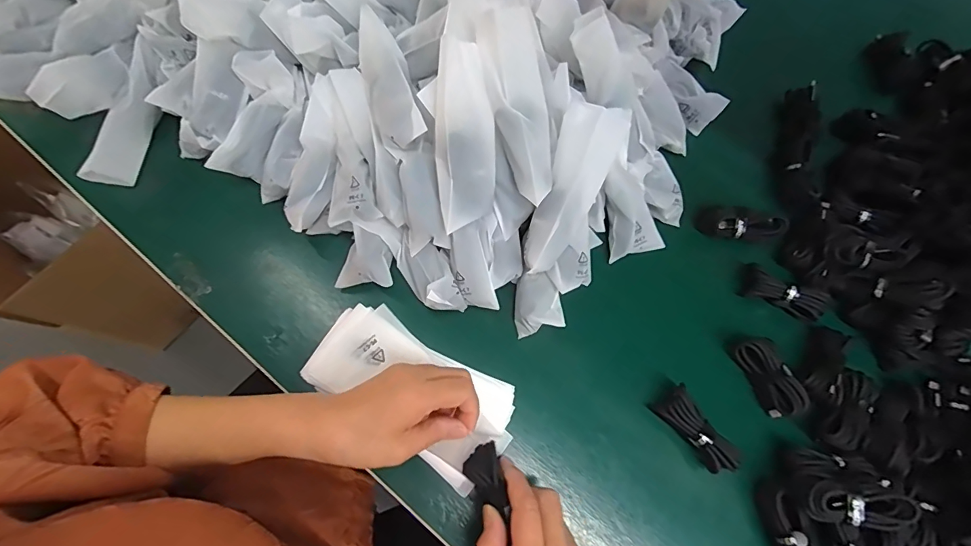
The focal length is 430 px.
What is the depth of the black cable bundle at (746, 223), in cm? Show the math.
Edges: (694, 219), (787, 227)
Physical span ≈ 9.9 cm
Span in pixels = √((787 − 694)² + (227 − 219)²) = 93 px
Distance = focal length × physical span / span in pixels = 430 × 9.9 / 93 = 45.8 cm
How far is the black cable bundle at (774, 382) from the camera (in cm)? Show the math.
Edges: (741, 339), (796, 416)
Physical span ≈ 8.8 cm
Span in pixels = √((796 − 741)² + (416 − 339)²) = 95 px
Distance = focal length × physical span / span in pixels = 430 × 8.8 / 95 = 39.8 cm
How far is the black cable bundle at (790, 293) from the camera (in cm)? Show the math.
Edges: (740, 274), (827, 309)
Physical span ≈ 9.5 cm
Span in pixels = √((827 − 740)² + (309 − 274)²) = 94 px
Distance = focal length × physical span / span in pixels = 430 × 9.5 / 94 = 43.5 cm
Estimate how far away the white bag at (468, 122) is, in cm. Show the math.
Edges: (450, 34), (456, 230)
Physical span ≈ 16.7 cm
Span in pixels = √((456 − 450)² + (230 − 34)²) = 196 px
Distance = focal length × physical span / span in pixels = 430 × 16.7 / 196 = 36.6 cm
